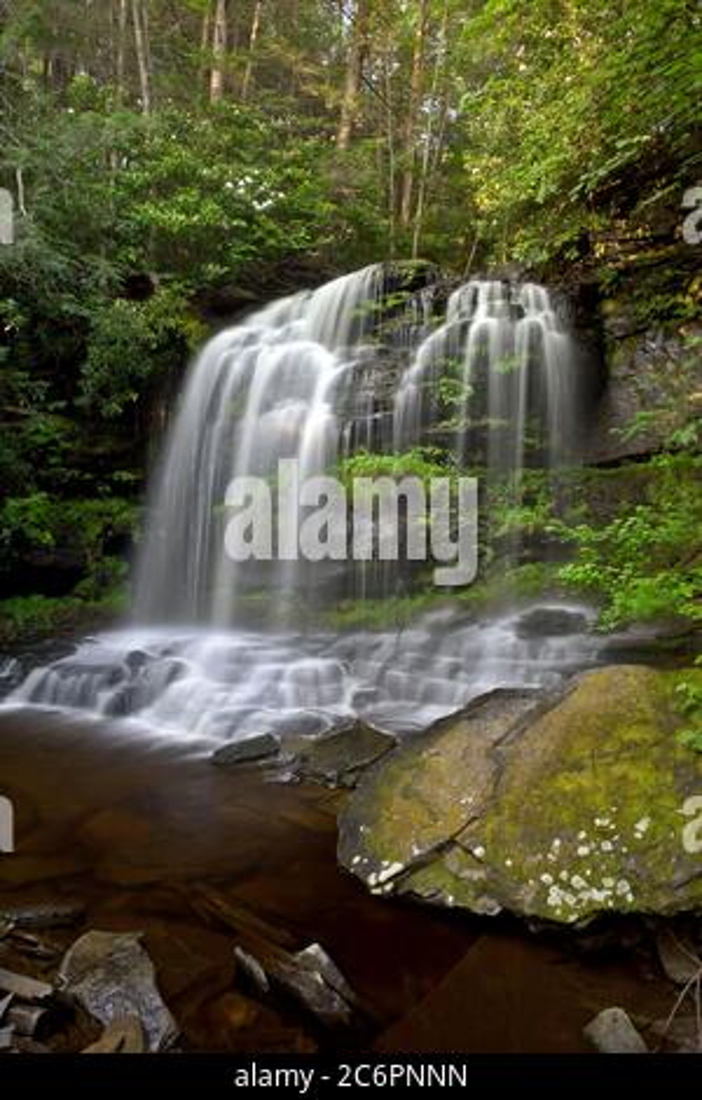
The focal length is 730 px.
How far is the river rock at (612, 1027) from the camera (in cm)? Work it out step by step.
Opposite edges: (583, 1034), (641, 1034)
Physical size ≈ 20.1 cm
Apparent size = 641 − 583 = 58 px
Distance = focal length × physical size / apparent size = 730 × 20.1 / 58 = 253.0 cm
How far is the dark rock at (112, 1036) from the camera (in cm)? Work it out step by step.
Opposite edges: (82, 1050), (145, 1049)
Physical size ≈ 22.2 cm
Apparent size = √((145 − 82)² + (1050 − 1049)²) = 63 px
Distance = focal length × physical size / apparent size = 730 × 22.2 / 63 = 257.2 cm
